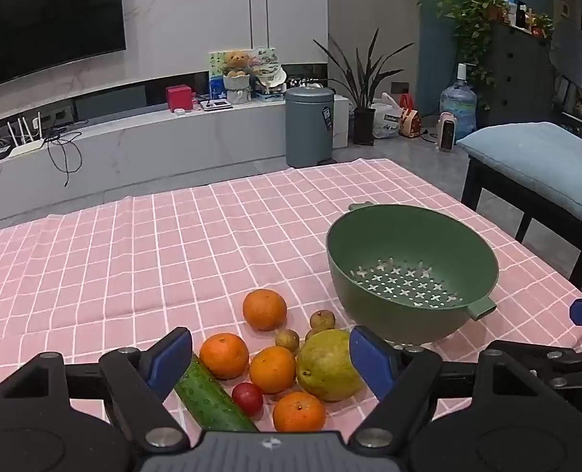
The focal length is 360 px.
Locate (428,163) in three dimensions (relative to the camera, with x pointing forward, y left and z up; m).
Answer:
(1.968, -0.808, 0.428)

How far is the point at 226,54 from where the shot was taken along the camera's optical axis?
178.1 cm

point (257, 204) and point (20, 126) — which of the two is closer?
point (257, 204)

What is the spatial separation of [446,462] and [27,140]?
209.8cm

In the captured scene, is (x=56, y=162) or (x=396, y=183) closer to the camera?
(x=396, y=183)

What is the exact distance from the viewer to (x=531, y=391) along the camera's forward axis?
0.223 feet

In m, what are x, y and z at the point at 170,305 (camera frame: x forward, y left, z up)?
(0.407, 0.145, -0.083)

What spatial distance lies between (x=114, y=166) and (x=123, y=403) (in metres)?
1.80

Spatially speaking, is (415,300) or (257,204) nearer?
(415,300)

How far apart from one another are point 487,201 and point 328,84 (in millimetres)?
1221

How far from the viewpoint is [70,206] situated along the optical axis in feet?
5.03

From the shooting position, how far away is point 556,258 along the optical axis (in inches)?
45.15

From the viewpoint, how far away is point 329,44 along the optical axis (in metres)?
1.99

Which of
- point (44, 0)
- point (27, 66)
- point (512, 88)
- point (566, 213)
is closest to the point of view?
point (566, 213)

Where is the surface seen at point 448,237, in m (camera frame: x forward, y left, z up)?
(0.427, -0.201, -0.001)

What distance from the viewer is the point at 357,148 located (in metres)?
2.13

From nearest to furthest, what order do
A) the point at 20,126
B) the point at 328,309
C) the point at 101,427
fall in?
1. the point at 101,427
2. the point at 328,309
3. the point at 20,126

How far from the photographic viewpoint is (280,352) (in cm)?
31.0

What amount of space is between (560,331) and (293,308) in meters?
0.35

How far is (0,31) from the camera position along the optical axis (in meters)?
1.11

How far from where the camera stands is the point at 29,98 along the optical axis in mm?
1435

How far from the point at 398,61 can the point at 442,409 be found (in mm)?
2479

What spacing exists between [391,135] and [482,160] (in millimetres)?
1684
